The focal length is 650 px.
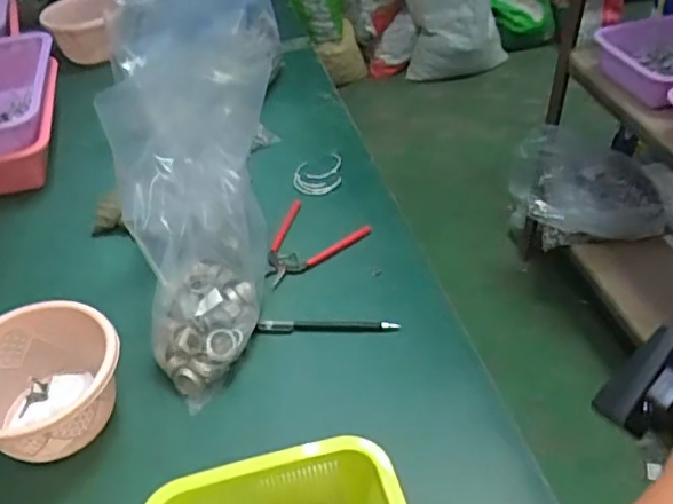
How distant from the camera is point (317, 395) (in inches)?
25.25

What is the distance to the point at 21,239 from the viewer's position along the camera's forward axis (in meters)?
0.837

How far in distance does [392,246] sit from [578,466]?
0.839 metres

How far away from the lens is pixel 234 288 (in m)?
0.698

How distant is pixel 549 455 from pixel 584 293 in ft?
1.416

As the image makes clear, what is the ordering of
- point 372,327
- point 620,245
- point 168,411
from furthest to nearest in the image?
point 620,245 > point 372,327 > point 168,411

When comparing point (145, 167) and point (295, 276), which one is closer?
point (145, 167)

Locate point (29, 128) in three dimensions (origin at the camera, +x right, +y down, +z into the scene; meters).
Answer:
(-0.401, -0.161, 0.847)

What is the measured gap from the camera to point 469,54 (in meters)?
2.731

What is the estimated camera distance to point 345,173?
0.895 metres

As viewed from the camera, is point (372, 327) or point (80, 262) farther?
point (80, 262)

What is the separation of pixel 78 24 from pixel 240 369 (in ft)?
2.501

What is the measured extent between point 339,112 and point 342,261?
32.5 cm

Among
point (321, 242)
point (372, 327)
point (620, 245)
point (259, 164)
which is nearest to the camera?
point (372, 327)

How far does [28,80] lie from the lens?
3.253 ft

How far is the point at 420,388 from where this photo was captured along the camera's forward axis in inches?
25.05

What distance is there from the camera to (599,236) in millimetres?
1459

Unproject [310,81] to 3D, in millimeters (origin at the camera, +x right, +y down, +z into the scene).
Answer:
(-44, -287, 1097)

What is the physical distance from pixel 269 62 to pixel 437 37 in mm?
1718

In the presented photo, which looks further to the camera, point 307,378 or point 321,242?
point 321,242

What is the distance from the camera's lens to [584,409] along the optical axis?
1431mm

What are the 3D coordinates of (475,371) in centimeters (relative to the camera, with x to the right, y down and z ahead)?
(13.8, 11.9, 64.6)

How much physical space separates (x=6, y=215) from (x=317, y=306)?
18.61 inches
